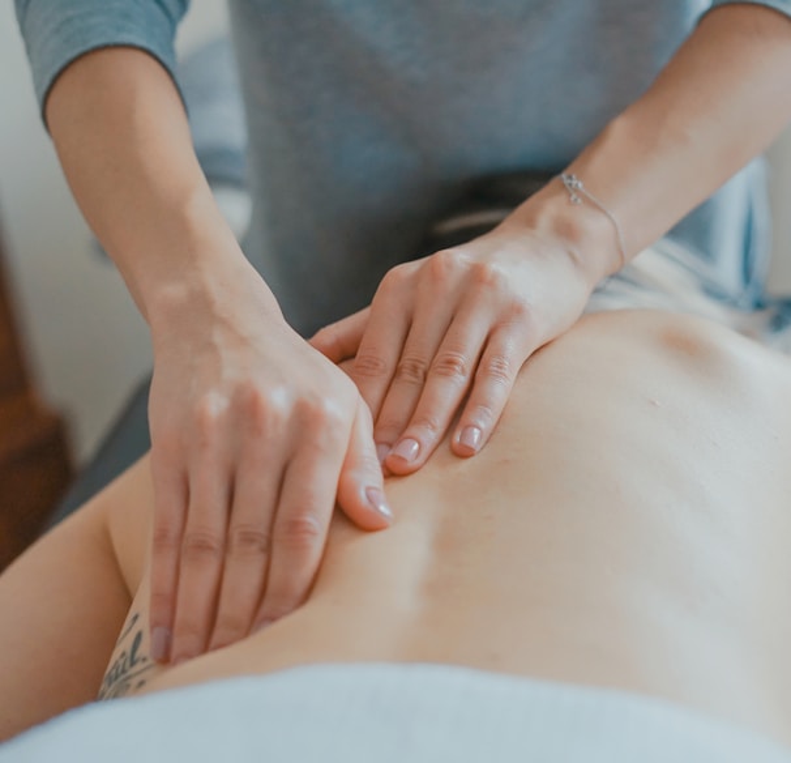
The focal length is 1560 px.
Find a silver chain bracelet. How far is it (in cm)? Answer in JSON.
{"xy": [586, 194], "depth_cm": 75.7}
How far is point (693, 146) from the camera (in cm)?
77.2
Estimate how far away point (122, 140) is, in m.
0.733
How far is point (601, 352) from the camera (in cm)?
66.1
